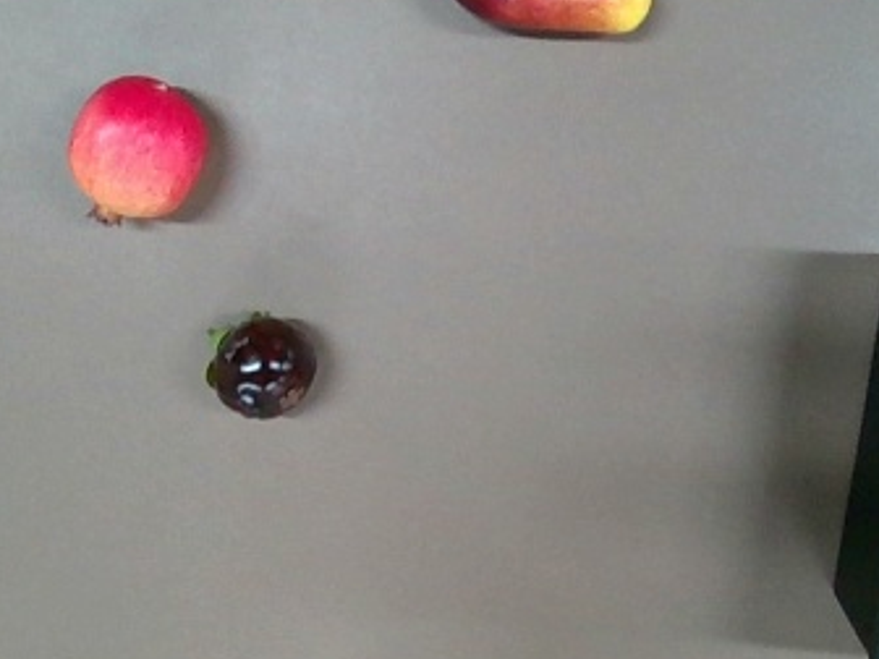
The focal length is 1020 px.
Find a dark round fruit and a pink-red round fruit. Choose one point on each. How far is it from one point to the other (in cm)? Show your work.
Dark round fruit: pixel (260, 370), depth ≈ 58.5 cm
Pink-red round fruit: pixel (139, 129), depth ≈ 54.8 cm
Difference across the image ≈ 14.4 cm
Depth difference = 58.5 - 54.8 = 3.7 cm
Distance = √(difference across the image² + depth difference²) = √(14.4² + 3.7²) = 14.9 cm
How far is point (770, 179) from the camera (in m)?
0.603
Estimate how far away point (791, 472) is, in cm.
63.2
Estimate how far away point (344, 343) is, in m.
0.630
